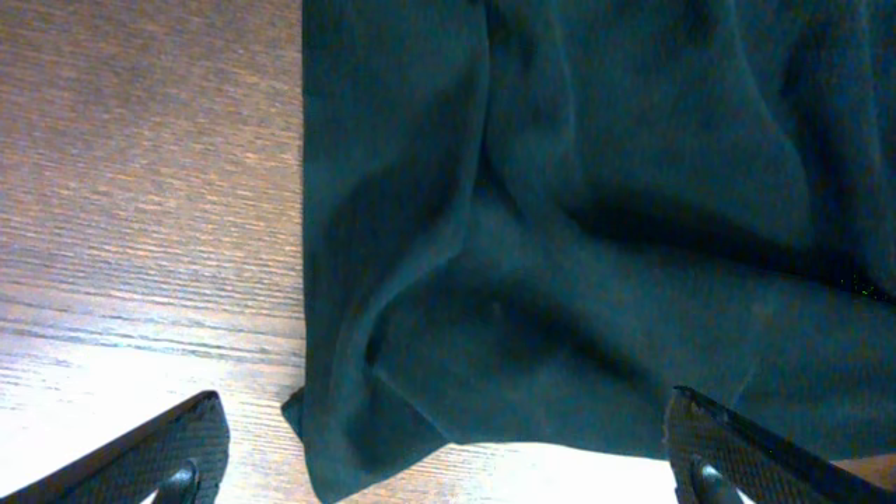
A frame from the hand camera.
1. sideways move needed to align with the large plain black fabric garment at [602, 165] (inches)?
2.4 to the right
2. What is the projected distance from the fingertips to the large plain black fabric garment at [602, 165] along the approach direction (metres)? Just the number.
0.102
